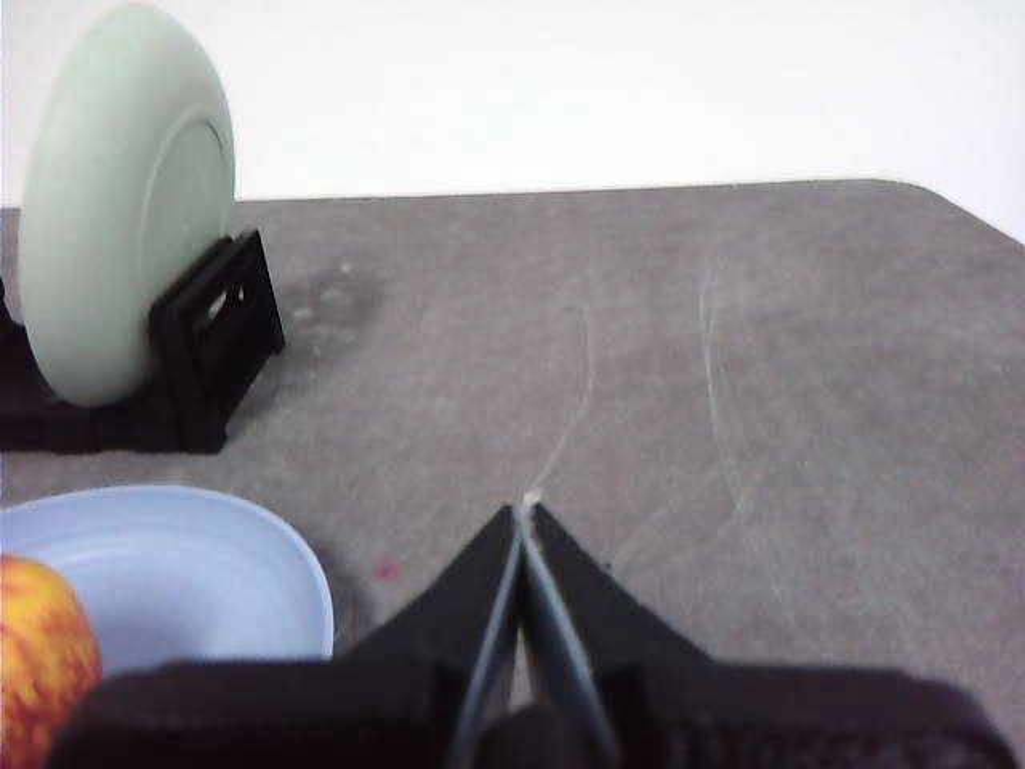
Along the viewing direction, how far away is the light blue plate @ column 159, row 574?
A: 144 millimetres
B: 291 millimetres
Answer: B
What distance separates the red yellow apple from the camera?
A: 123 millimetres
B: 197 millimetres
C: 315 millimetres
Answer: B
